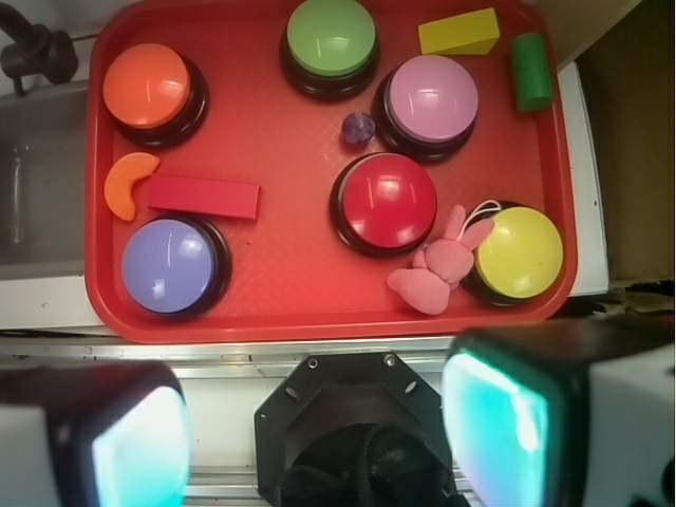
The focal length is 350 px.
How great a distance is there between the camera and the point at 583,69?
1.034ft

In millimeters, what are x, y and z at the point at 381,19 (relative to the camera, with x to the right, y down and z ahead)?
(55, -219, 307)

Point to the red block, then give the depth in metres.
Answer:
[203,195], 0.276 metres

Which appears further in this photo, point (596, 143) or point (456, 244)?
point (596, 143)

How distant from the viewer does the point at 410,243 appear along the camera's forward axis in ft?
0.903

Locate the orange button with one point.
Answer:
[149,86]

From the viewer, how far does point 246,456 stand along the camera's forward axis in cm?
28.3

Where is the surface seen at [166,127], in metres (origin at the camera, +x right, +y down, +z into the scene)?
(-0.124, -0.105, 0.273)

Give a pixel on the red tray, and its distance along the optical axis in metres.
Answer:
(275, 305), 0.292 metres

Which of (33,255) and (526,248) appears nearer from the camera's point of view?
(526,248)

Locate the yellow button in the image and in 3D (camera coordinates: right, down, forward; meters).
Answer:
(520, 251), at (0.155, -0.005, 0.266)

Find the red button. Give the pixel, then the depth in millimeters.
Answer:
(387, 201), 266 millimeters

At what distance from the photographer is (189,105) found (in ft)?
0.902

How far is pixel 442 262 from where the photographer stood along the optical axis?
270 millimetres

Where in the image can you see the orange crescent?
(127, 183)

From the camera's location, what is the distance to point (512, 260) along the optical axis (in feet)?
0.873

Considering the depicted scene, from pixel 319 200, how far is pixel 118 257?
178 millimetres

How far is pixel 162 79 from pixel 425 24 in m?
0.233

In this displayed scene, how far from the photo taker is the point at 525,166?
0.304m

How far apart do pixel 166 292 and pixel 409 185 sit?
20.1 cm

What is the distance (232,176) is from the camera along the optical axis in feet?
0.969

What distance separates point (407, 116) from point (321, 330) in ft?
0.596
